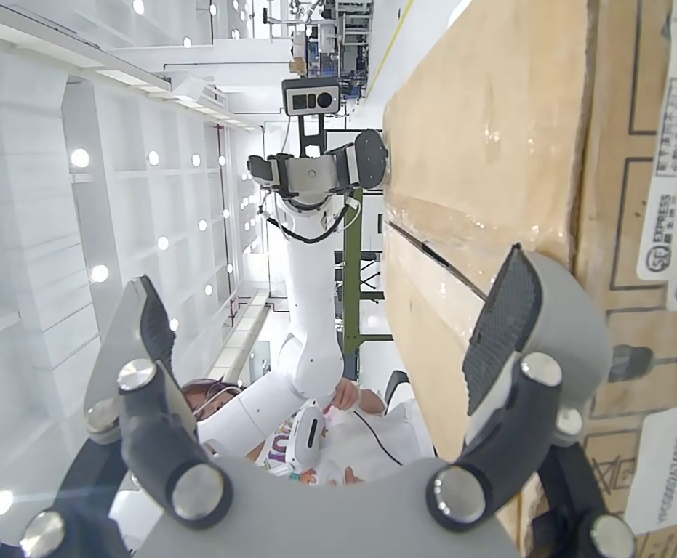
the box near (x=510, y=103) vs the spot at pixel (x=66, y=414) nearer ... The box near (x=510, y=103).
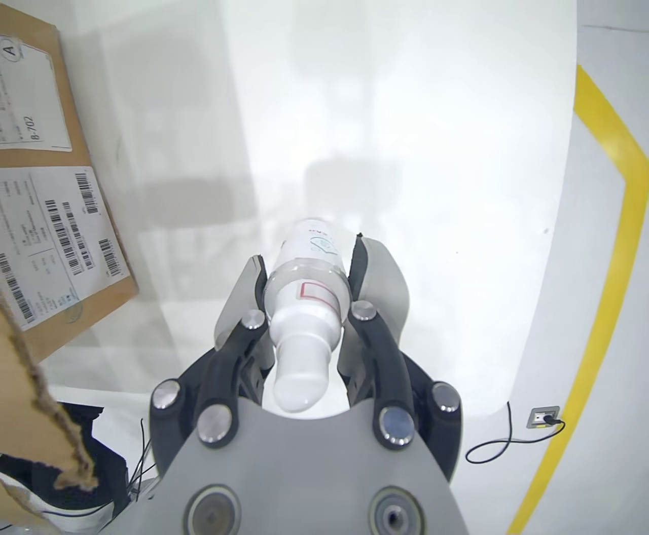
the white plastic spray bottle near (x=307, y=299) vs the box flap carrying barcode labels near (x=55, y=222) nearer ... The white plastic spray bottle.
